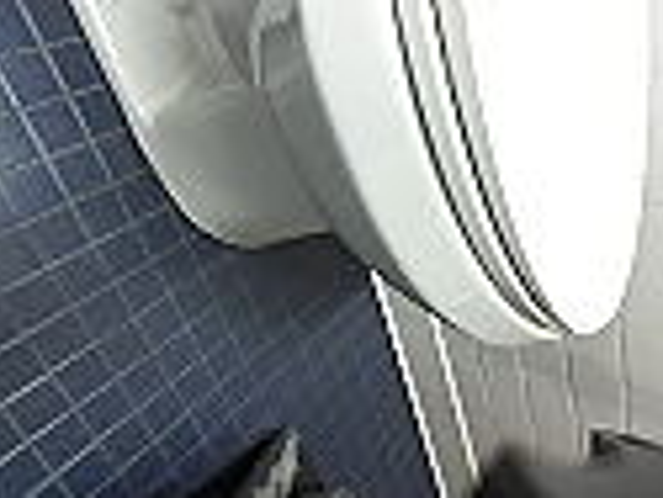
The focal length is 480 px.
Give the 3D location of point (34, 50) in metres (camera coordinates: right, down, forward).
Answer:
(-0.313, -0.210, 0.518)

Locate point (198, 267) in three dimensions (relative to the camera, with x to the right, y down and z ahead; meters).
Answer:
(-0.181, 0.026, 0.660)

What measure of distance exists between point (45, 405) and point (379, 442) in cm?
64.1

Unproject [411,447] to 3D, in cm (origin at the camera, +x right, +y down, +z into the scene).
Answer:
(17.9, 44.7, 104.8)

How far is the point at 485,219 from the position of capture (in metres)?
0.287

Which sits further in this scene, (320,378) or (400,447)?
(400,447)

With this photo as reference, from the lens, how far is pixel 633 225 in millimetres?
454

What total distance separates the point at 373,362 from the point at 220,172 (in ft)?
1.769

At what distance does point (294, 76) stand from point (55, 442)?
19.20 inches

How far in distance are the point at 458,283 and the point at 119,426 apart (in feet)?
1.536

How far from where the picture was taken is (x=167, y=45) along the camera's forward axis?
0.585 meters

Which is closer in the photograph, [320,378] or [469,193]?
[469,193]

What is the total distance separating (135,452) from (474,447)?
705mm

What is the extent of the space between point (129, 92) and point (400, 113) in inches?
16.39

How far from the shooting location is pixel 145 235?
60.6 cm

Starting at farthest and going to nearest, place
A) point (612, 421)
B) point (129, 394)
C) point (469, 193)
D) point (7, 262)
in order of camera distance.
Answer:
1. point (612, 421)
2. point (129, 394)
3. point (7, 262)
4. point (469, 193)

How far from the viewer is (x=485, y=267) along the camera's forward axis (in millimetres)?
326

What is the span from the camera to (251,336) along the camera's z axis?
0.725 metres

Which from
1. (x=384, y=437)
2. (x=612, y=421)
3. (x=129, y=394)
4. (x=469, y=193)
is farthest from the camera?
(x=384, y=437)

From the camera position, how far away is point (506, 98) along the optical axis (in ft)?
0.881

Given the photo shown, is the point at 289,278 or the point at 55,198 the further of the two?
the point at 289,278

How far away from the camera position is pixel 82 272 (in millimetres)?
551

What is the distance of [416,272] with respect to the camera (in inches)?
13.31
